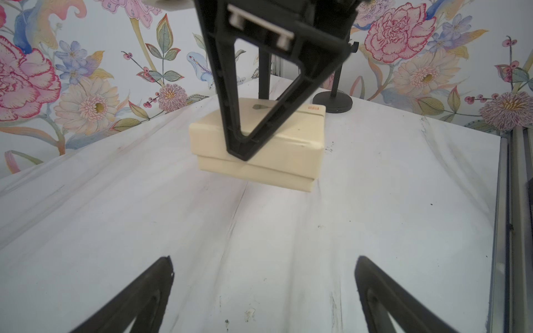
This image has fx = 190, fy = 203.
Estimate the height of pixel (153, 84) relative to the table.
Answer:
~7.8 cm
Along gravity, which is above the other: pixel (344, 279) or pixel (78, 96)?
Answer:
Pixel (78, 96)
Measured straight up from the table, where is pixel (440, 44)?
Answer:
~13.5 cm
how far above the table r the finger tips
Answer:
~14.4 cm
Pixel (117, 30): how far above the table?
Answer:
~20.0 cm
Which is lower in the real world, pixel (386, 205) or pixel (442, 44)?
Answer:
Pixel (386, 205)
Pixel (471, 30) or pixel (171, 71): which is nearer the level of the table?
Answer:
Pixel (171, 71)
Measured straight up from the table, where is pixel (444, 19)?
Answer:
~18.2 cm
